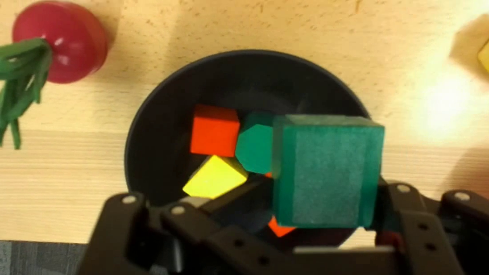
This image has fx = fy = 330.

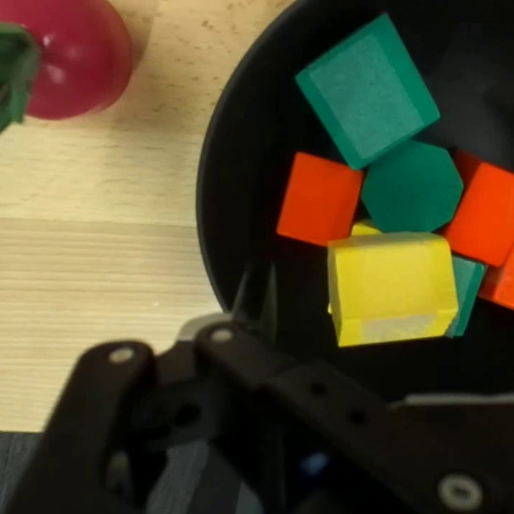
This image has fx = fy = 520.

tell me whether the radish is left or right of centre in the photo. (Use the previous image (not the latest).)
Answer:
Left.
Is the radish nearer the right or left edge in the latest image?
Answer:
Left.
